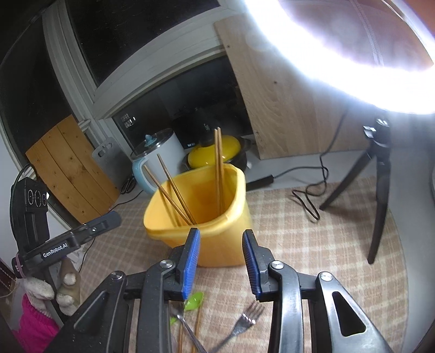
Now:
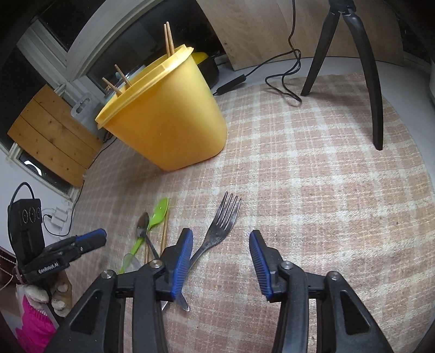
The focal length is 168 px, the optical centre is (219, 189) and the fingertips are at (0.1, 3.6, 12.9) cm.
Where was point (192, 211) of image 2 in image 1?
[224, 306]
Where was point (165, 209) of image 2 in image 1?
[199, 301]
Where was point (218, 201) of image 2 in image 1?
[245, 302]
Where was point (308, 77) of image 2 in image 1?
[330, 197]
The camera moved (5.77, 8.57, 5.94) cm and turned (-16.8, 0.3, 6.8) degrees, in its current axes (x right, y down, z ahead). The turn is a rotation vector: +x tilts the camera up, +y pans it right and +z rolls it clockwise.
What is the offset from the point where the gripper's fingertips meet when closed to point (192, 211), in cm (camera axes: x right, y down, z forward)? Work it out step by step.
In image 1: (224, 306)
Lens distortion: too large to triangulate
Estimated depth ≈ 20.5 cm
Right of the camera = (x - centre x) * depth / focal length = (192 - 219) * 20.5 / 168 = -3.3 cm
Down from the camera = (y - centre y) * depth / focal length = (211 - 189) * 20.5 / 168 = 2.7 cm
From the fingertips = (right, down, depth) - fingertips = (-3.3, 2.7, 20.5) - (0.1, 3.6, 12.9) = (-3.4, -0.9, 7.6) cm
If I closed now, would that point be between the fingertips? no
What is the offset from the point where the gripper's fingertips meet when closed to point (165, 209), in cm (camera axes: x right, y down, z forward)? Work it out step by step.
In image 1: (199, 301)
Lens distortion: noticeable, but triangulation still works here
With the camera's turn undone = (199, 301) rotated by (16.8, -0.3, -6.8) degrees = (210, 241)
Shift in x = 210 - 165 = 45 px
Pixels from centre = 210 - 219 = -9 px
Depth = (focal length * move right - pixels from centre * move ahead) / shift = (168 * 5.77 - (-9) * 5.94) / 45 = (969.36 - (-53.46)) / 45 = 1022.82 / 45 = 22.7 cm
Right of the camera ≈ -7.6 cm
Down from the camera ≈ 2.9 cm
From the fingertips = (right, down, depth) - fingertips = (-7.6, 2.9, 22.7) - (0.1, 3.6, 12.9) = (-7.7, -0.7, 9.8) cm
If I closed now, would that point be between the fingertips? no
